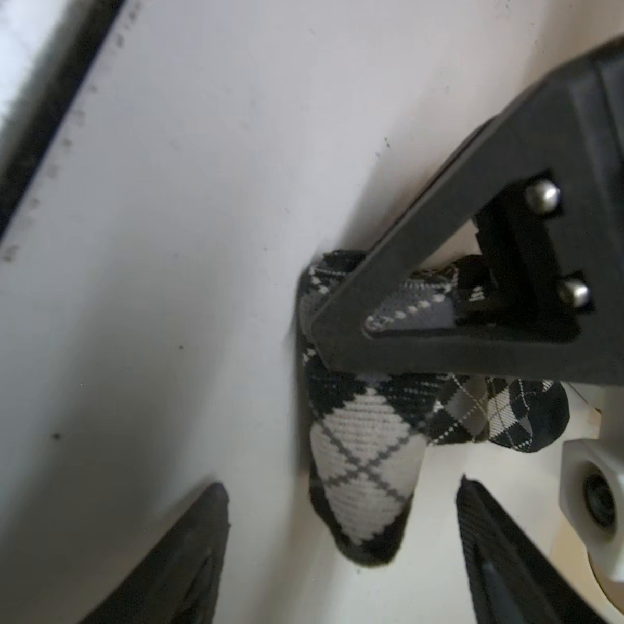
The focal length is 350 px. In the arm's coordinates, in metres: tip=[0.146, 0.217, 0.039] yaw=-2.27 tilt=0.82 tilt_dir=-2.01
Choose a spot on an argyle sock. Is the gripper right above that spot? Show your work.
Argyle sock: pixel (379, 417)
Spot straight below the gripper: (313, 480)
Error right in the image ≈ 0.014 m
Error up in the image ≈ 0.019 m
Image right, in the arm's axes = (cos(yaw), sin(yaw)) = (cos(-2.27), sin(-2.27)) = (-0.644, -0.765)
Image up, in the arm's axes = (-sin(yaw), cos(yaw)) = (0.765, -0.644)
Move = error right × image right + error up × image up = 0.014 × (-0.644, -0.765) + 0.019 × (0.765, -0.644) = (0.006, -0.023) m
New position = tip + move = (0.146, 0.217) + (0.006, -0.023) = (0.152, 0.194) m
Distance to move = √(0.006² + (-0.023)²) = 0.024 m
Lined up (within 0.02 m)? 0.024 ≥ 0.02, so no
